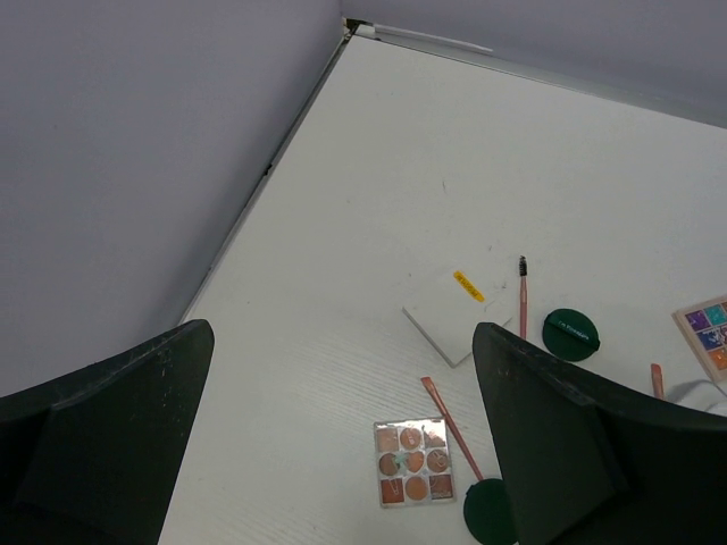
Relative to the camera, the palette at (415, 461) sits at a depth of 383 mm.
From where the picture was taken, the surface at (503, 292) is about 446 mm away.
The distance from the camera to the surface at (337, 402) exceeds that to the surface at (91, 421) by 330 mm.
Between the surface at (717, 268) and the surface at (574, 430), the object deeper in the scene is the surface at (717, 268).
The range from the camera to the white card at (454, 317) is 428 mm.
